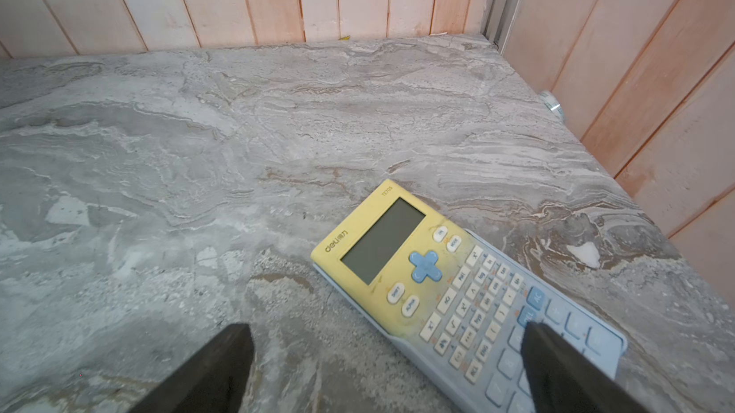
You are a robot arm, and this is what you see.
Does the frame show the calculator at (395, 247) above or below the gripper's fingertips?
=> In the frame, the calculator at (395, 247) is above the gripper's fingertips.
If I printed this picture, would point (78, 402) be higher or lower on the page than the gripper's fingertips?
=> Point (78, 402) is lower in the picture.
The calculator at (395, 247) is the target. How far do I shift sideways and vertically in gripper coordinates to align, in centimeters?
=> Shift 0.2 cm to the right and 3.8 cm down.
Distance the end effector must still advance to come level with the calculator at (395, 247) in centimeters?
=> About 8.6 cm along the axis.
